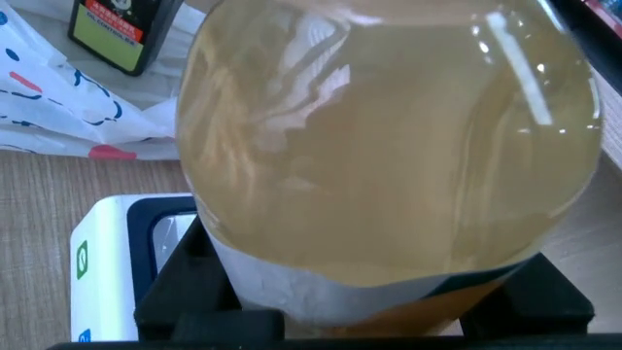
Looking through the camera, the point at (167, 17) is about 24 centimetres away.
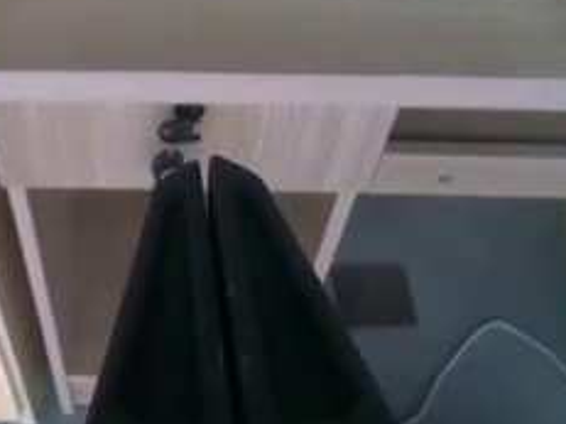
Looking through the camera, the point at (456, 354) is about 127 centimetres away.
